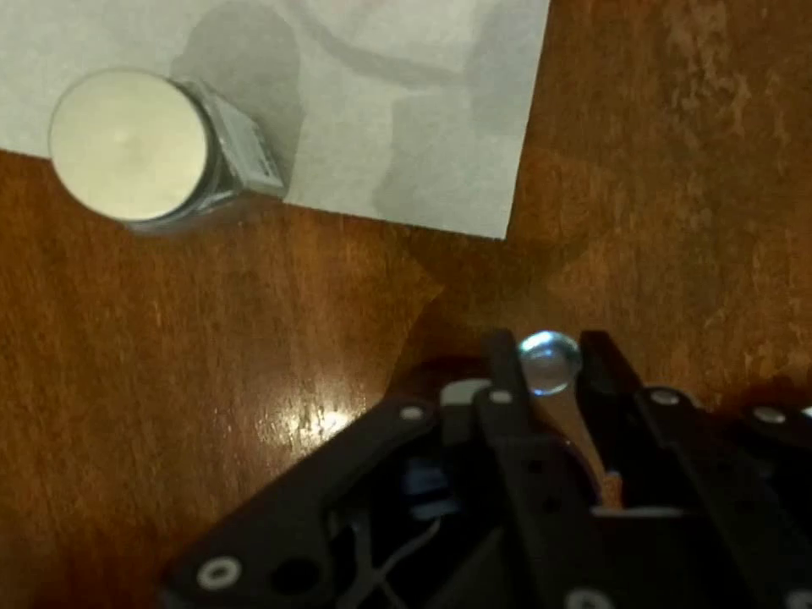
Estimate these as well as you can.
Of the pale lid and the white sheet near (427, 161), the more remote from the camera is the white sheet.
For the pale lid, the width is 4 cm.
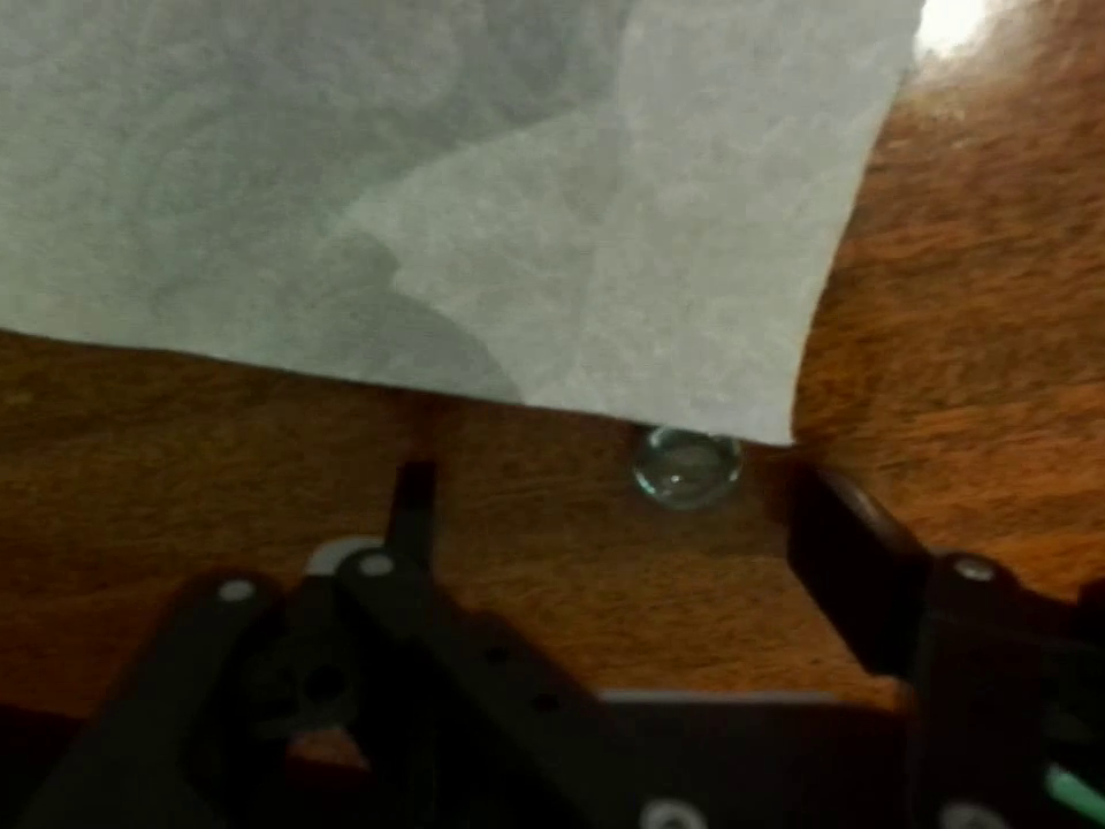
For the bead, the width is 2 cm.
